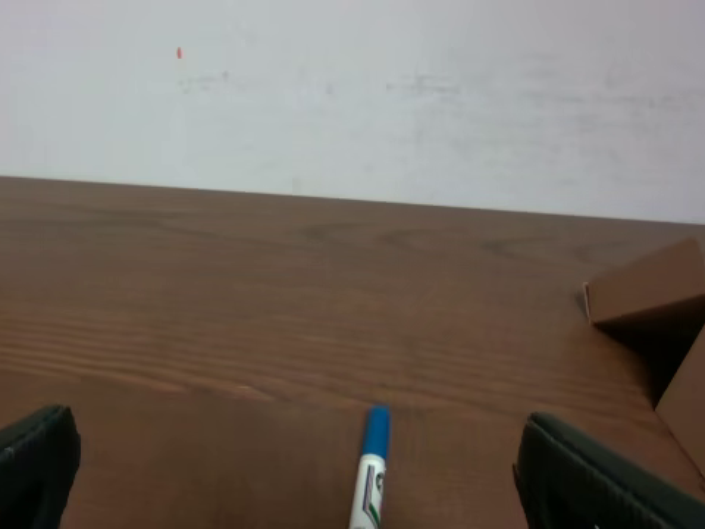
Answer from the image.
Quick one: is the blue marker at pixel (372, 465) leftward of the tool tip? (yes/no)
No.
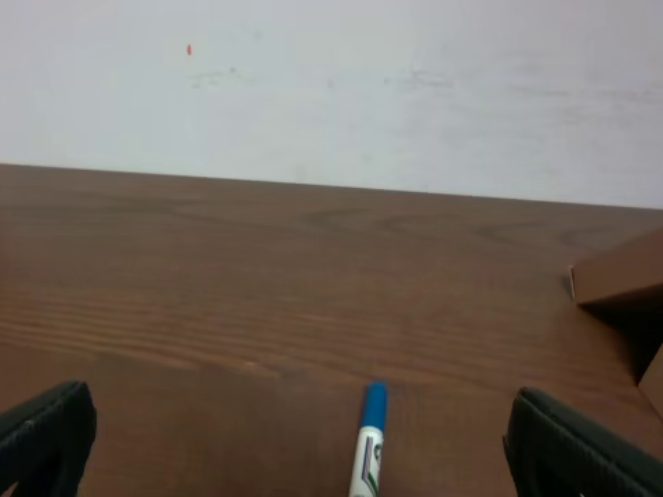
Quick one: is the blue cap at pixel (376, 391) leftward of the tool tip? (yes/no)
No.
